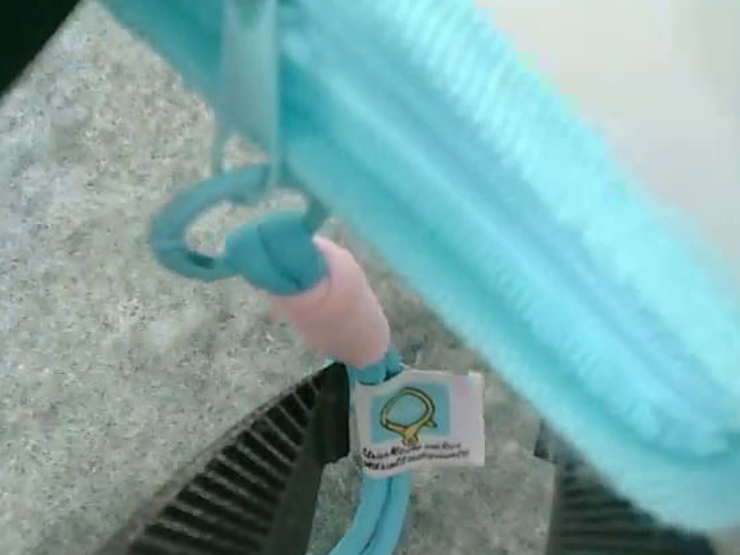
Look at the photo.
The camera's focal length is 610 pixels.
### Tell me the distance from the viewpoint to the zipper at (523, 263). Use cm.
7.3 cm

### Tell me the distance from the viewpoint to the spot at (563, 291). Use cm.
7.3 cm

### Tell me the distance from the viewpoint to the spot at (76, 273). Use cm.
21.0 cm

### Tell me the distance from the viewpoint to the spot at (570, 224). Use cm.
7.1 cm

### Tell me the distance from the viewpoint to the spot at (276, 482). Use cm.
9.6 cm

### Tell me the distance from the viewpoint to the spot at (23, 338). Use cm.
20.5 cm

